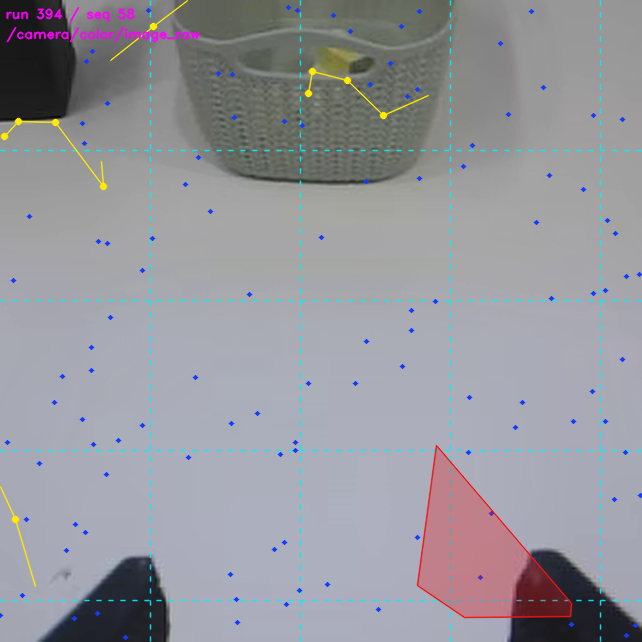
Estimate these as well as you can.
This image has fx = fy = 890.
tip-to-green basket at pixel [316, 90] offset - left 2 mm; up 24 mm; forward 388 mm
